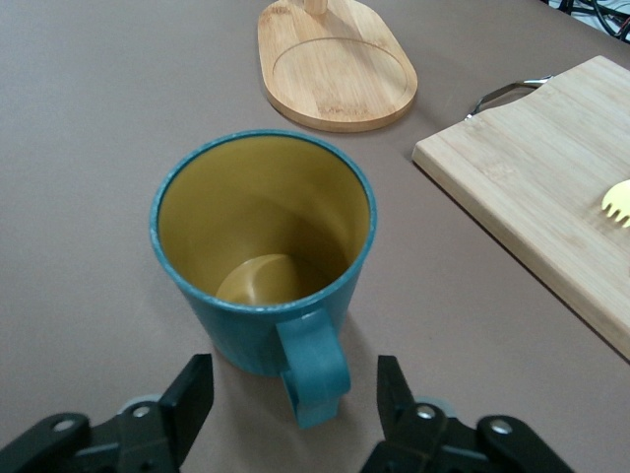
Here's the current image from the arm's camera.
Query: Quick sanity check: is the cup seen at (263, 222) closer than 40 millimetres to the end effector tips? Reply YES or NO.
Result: NO
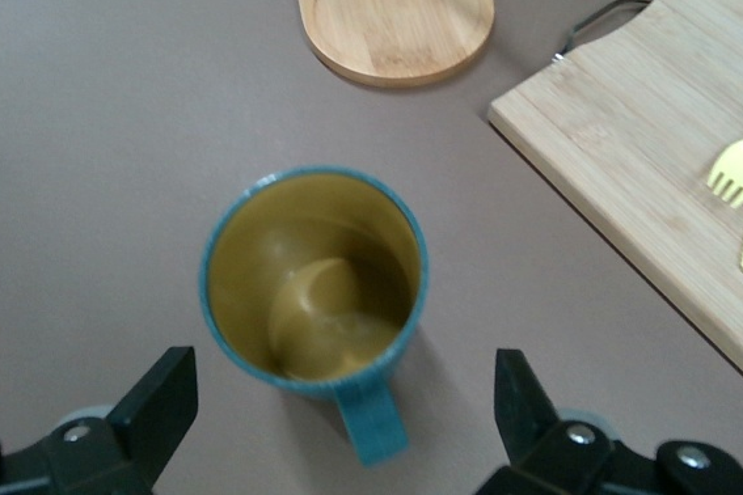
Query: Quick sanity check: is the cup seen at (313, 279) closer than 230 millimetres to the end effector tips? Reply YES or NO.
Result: YES
